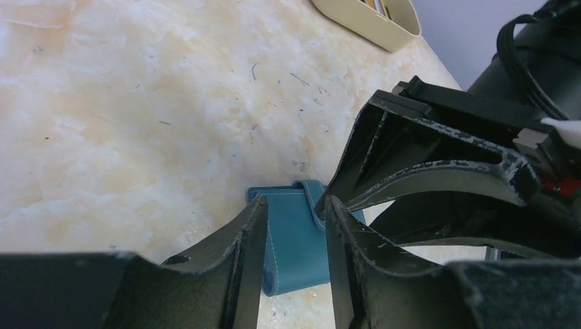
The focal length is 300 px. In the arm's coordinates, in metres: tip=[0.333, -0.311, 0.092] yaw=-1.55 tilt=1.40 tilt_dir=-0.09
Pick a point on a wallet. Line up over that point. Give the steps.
Wallet: at (295, 269)
Going straight down, the gripper lands at: (238, 238)
Error right in the picture ≈ 0.037 m
Error up in the picture ≈ -0.020 m
Picture right, in the arm's axes = (cos(yaw), sin(yaw)) = (cos(-1.55), sin(-1.55)) = (0.021, -1.000)
Picture up, in the arm's axes = (-sin(yaw), cos(yaw)) = (1.000, 0.021)
Move = error right * picture right + error up * picture up = 0.037 * (0.021, -1.000) + (-0.020) * (1.000, 0.021) = (-0.019, -0.037) m
Target = tip + move = (0.333, -0.311) + (-0.019, -0.037) = (0.314, -0.348) m
Distance to move = sqrt((-0.019)^2 + (-0.037)^2) = 0.042 m
Lined up to begin with (within 0.02 m)? 0.042 >= 0.02, so no
